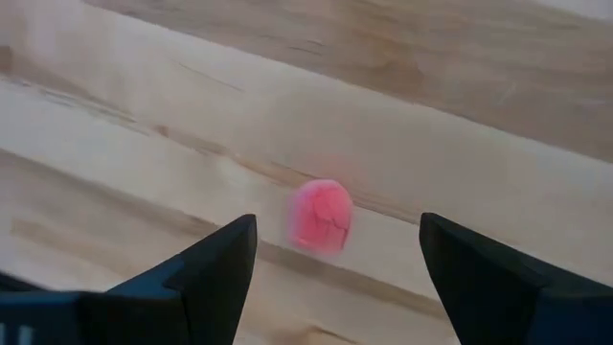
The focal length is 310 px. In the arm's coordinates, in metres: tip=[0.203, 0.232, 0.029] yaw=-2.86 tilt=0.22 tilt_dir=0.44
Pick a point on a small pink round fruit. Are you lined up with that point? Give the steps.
Small pink round fruit: pixel (322, 204)
Spot straight below the gripper: (354, 180)
Offset right in the image ≈ -0.013 m
Offset up in the image ≈ -0.010 m
Image right, in the arm's axes = (cos(yaw), sin(yaw)) = (cos(-2.86), sin(-2.86)) = (-0.961, -0.278)
Image up, in the arm's axes = (-sin(yaw), cos(yaw)) = (0.278, -0.961)
Move = offset right * image right + offset up * image up = -0.013 * (-0.961, -0.278) + (-0.010) * (0.278, -0.961) = (0.010, 0.013) m
Goal = tip + move = (0.203, 0.232) + (0.010, 0.013) = (0.213, 0.245) m
Distance to move = sqrt(0.010^2 + 0.013^2) = 0.016 m
Lined up (within 0.02 m)? 0.016 < 0.02, so yes
